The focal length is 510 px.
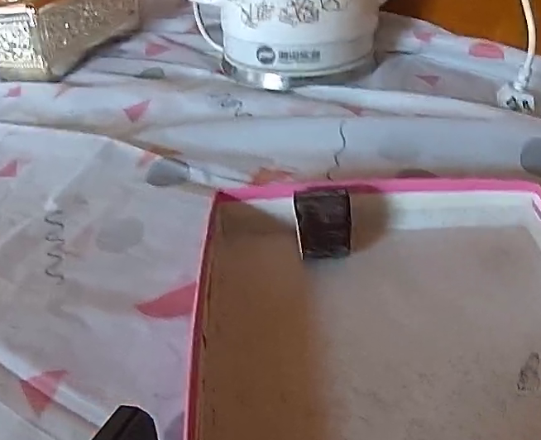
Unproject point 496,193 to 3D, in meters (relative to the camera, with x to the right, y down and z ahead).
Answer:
(0.129, -0.016, 0.271)

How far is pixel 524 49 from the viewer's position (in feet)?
1.530

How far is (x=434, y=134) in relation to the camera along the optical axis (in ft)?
1.129

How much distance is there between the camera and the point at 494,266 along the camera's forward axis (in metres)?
0.254

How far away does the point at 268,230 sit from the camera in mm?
280

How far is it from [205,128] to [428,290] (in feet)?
0.686

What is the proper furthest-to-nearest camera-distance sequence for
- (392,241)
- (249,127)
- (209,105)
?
(209,105)
(249,127)
(392,241)

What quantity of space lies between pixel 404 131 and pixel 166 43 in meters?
0.326

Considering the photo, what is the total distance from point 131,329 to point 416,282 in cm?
14.4

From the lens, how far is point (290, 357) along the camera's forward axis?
0.714 feet

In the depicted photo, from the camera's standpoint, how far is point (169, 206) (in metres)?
0.316

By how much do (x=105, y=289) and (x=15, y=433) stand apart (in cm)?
9.3

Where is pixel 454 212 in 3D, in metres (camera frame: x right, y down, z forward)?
(0.105, -0.005, 0.277)

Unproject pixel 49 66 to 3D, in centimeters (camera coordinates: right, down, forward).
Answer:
(-24.6, -16.7, 50.2)

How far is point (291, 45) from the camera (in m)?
0.424

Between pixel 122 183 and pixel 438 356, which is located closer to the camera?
pixel 438 356

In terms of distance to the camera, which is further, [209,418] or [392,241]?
[392,241]

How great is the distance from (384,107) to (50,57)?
360mm

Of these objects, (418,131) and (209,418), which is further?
(418,131)

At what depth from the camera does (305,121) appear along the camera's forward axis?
36.2 centimetres

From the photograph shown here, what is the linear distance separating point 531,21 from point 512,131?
0.107 m

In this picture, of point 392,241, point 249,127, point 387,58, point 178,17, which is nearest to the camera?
point 392,241

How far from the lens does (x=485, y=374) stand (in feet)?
0.662
